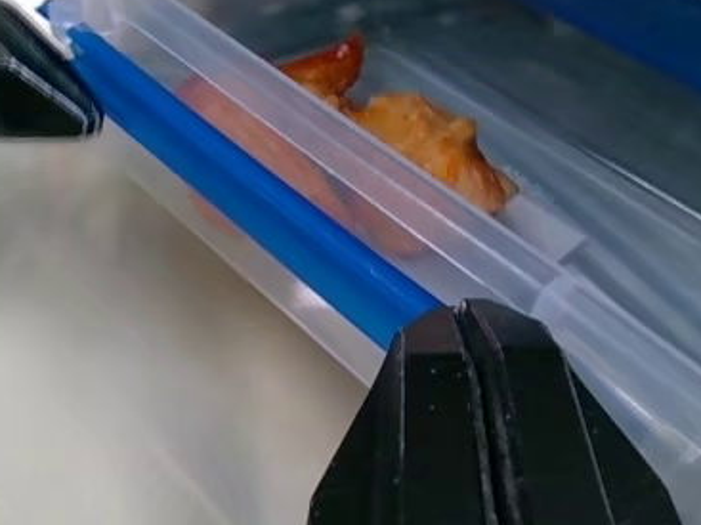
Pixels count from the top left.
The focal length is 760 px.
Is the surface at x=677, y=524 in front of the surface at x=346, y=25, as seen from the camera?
yes

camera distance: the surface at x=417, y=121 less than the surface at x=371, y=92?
yes

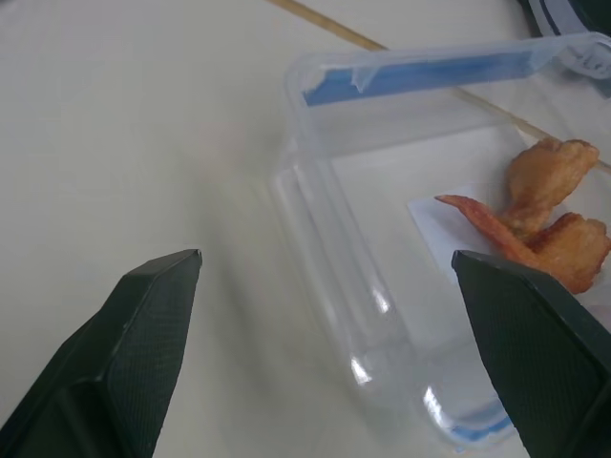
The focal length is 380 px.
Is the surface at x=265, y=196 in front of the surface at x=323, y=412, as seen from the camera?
no

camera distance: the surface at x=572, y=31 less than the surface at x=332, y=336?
no

